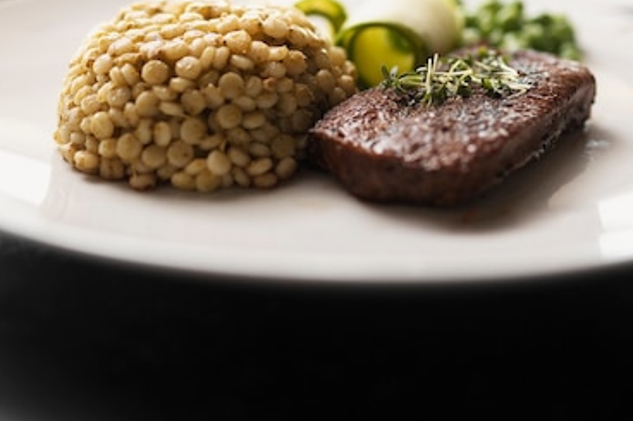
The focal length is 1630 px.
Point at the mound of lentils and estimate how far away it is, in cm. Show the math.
Location: (198, 93)
Opposite edges: (57, 114), (353, 73)
Size in the image = √((353 − 57)² + (114 − 73)²) = 299 px
Real size ≈ 8.5 cm
Depth = focal length × real size ÷ size in the image = 1630 × 8.5 ÷ 299 = 46.3 cm
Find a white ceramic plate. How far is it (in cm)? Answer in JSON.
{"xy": [310, 224], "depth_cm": 43.0}
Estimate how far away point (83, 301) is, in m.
0.401
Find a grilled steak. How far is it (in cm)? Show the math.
Location: (449, 136)
Opposite edges: (315, 164), (594, 95)
Size in the image = √((594 − 315)² + (164 − 95)²) = 287 px
Real size ≈ 7.9 cm
Depth = focal length × real size ÷ size in the image = 1630 × 7.9 ÷ 287 = 44.9 cm
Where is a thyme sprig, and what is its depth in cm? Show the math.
Location: (456, 78)
Opposite edges: (384, 83), (520, 74)
Size in the image = √((520 − 384)² + (83 − 74)²) = 136 px
Real size ≈ 4.0 cm
Depth = focal length × real size ÷ size in the image = 1630 × 4.0 ÷ 136 = 47.9 cm
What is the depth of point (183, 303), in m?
0.403
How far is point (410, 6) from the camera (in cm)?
56.1
